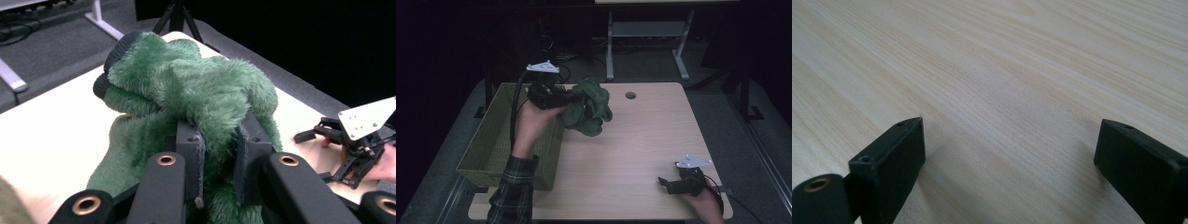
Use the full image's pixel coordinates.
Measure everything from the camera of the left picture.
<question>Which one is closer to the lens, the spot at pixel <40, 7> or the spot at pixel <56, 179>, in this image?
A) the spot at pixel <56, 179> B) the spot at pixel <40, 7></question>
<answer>A</answer>
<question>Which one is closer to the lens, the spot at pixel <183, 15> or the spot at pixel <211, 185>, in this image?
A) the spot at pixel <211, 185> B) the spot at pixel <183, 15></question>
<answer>A</answer>
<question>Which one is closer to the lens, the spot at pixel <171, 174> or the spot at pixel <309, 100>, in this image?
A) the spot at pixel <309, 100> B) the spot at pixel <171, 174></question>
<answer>B</answer>
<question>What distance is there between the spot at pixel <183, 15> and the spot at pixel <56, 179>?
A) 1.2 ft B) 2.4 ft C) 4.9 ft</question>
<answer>C</answer>
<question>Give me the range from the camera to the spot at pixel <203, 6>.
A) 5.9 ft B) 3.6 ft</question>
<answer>A</answer>
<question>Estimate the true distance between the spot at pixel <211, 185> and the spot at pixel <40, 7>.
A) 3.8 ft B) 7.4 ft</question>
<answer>B</answer>
